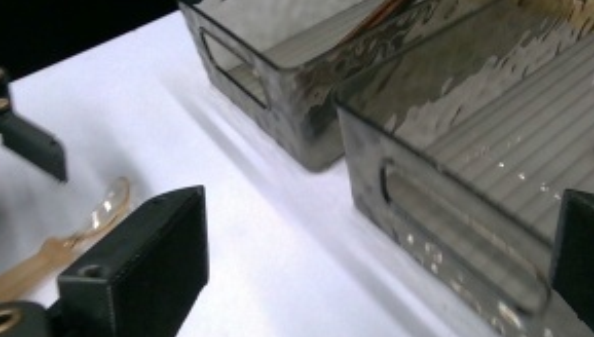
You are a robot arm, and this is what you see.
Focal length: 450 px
**Question:** Of the spot at [403, 31] and the spot at [227, 9], which is a longer way from the camera?
**Answer:** My answer is the spot at [227, 9].

**Question:** What's the camera's distance to the spot at [29, 212]? I need it in cm.
**Answer:** It's about 30.7 cm away.

**Question:** Depth-wise, which is further back, the spot at [469, 25] or the spot at [165, 46]?
**Answer:** The spot at [165, 46] is the more distant one.

**Question:** How far is the spot at [235, 144] from me, looking through this camera? I need it in cm.
**Answer:** It's 31.3 cm away.

**Question:** What is the depth value of the spot at [434, 311]? I need it in cm.
**Answer:** 19.9 cm or so.

